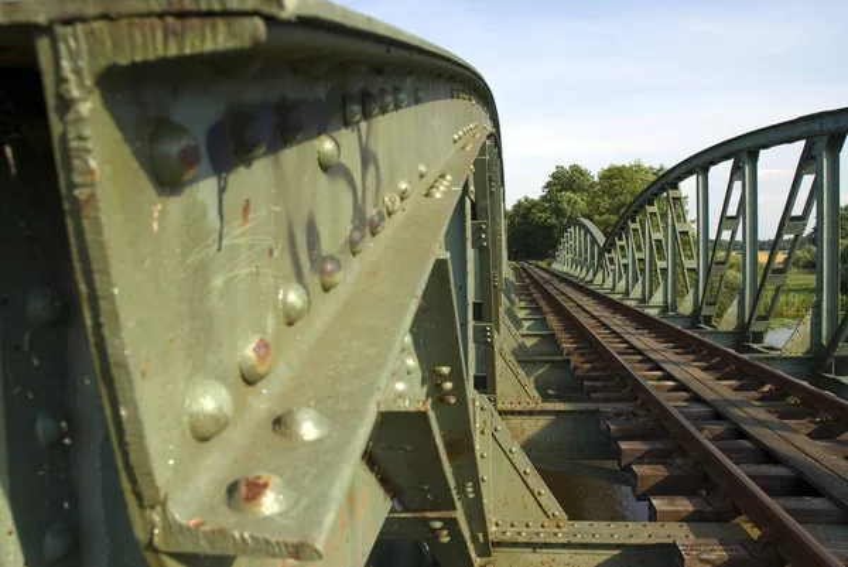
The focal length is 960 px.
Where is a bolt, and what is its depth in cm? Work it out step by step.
Pixel: (173, 153)
Edges: (164, 118), (180, 184)
Span in the image = √((180 - 164)² + (184 - 118)²) = 68 px
Real span ≈ 3.8 cm
Distance = focal length · real span / span in the image = 960 · 3.8 / 68 = 53.6 cm
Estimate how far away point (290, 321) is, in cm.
58.1
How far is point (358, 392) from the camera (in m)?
0.569
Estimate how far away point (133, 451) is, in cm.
53.2
